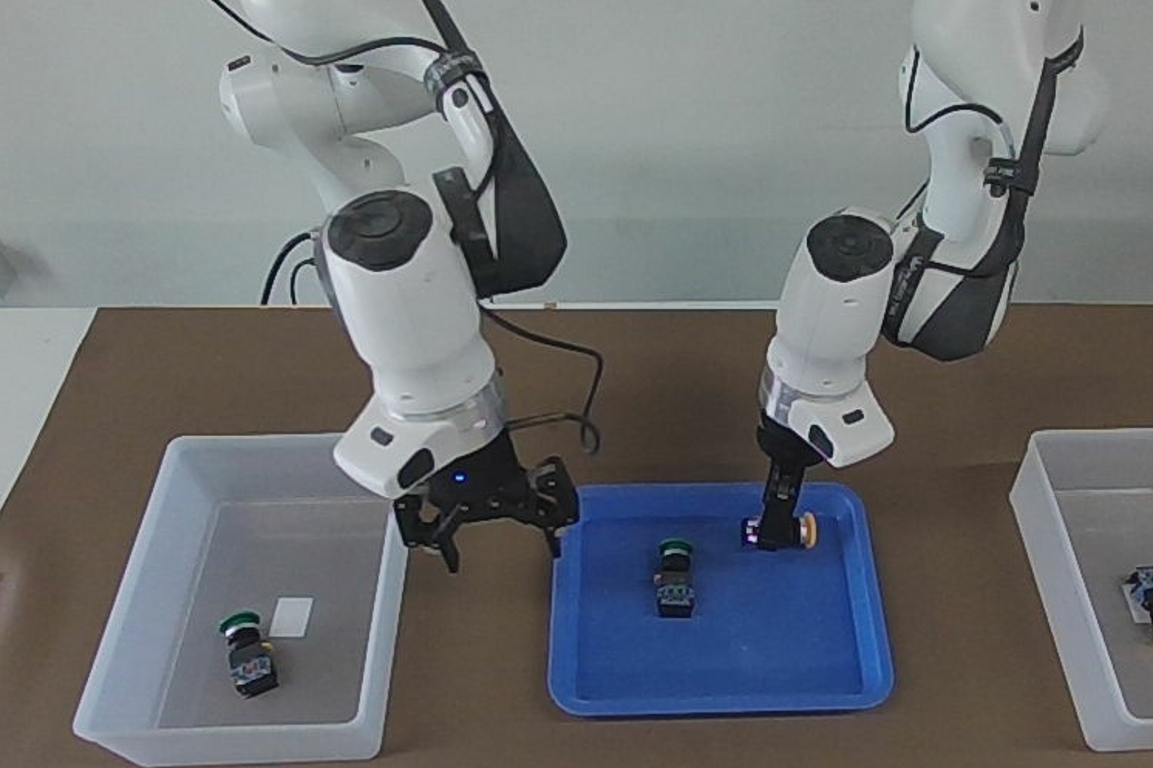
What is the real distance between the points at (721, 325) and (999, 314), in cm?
48.6
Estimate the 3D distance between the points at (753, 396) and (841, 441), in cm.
36.6
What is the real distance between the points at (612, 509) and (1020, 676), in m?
0.457
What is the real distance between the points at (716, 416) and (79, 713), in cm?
70.4
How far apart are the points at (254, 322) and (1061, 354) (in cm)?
102.9
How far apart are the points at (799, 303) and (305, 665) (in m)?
0.592
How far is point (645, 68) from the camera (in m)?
1.644
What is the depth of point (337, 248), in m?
0.588
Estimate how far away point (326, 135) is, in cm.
111.8
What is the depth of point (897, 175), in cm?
184.2
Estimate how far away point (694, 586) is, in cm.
98.2
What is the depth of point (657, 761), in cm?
89.0
